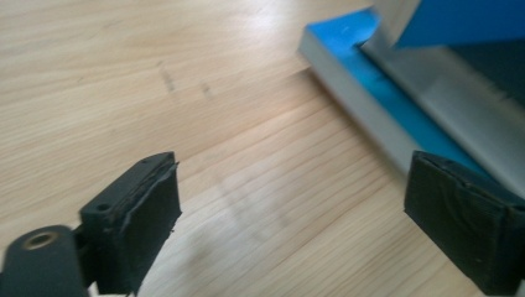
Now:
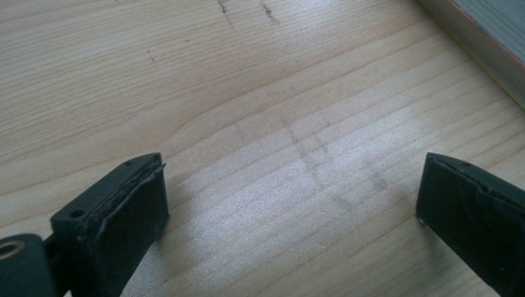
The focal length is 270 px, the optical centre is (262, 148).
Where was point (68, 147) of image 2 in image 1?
[42, 210]
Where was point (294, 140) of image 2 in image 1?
[224, 193]
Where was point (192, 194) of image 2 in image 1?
hidden
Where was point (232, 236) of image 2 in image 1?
[178, 270]
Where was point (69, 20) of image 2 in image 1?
[38, 98]
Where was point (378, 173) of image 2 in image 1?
[285, 214]
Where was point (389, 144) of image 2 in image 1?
[292, 192]
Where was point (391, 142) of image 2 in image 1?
[294, 190]
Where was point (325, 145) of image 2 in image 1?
[247, 195]
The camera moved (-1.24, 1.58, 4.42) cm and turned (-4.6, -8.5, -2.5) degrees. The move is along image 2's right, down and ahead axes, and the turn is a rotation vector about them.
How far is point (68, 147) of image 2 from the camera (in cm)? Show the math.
Match in image 1: (42, 210)
Lens distortion: small
Corrected for the turn = (42, 210) rotated by (4.6, 8.5, 2.5) degrees = (102, 175)
Shift in x = 102 − 68 = 34 px
Pixels from centre = 102 − 262 = -160 px
Depth = (focal length × move right − pixels from centre × move ahead) ÷ shift = (270 × (-1.24) − (-160) × 4.42) ÷ 34 = (-334.8 − (-707.2)) ÷ 34 = 372.4 ÷ 34 = 11.0 cm
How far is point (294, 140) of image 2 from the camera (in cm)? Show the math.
Match in image 1: (224, 193)
Lens distortion: small
Corrected for the turn = (224, 193) rotated by (4.6, 8.5, 2.5) degrees = (263, 170)
Shift in x = 263 − 294 = -31 px
Pixels from centre = 263 − 262 = 1 px
Depth = (focal length × move right − pixels from centre × move ahead) ÷ shift = (270 × (-1.24) − 1 × 4.42) ÷ (-31) = (-334.8 − 4.42) ÷ (-31) = -339.22 ÷ (-31) = 10.9 cm
